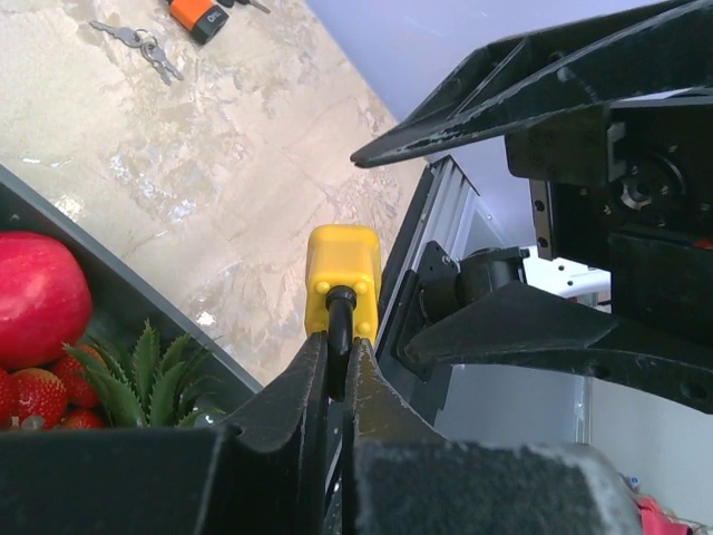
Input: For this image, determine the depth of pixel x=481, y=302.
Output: The estimated depth of pixel x=481, y=302 from the camera is 0.216 m.
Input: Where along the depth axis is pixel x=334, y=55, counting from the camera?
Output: Seen from the camera, pixel x=334, y=55 lies at a depth of 0.599 m.
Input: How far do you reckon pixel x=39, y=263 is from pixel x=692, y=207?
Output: Between pixel x=39, y=263 and pixel x=692, y=207, the distance is 0.305 m.
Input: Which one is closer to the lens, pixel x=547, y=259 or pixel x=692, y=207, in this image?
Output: Between pixel x=547, y=259 and pixel x=692, y=207, the one closer to the camera is pixel x=692, y=207.
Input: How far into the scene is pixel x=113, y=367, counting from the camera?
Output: In camera coordinates, pixel x=113, y=367 has a depth of 0.252 m.
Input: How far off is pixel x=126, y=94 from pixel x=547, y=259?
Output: Pixel x=547, y=259 and pixel x=126, y=94 sit about 0.363 m from each other.
